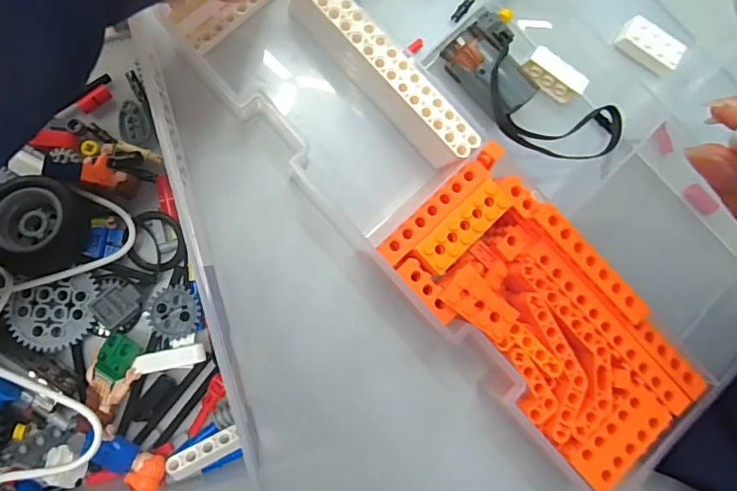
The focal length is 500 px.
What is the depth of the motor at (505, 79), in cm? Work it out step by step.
Edges: (459, 32), (605, 156)
Real span ~ 9.9 cm
Span in the image = sqrt((605 - 459)**2 + (156 - 32)**2) = 192 px
Depth = focal length * real span / span in the image = 500 * 9.9 / 192 = 25.8 cm
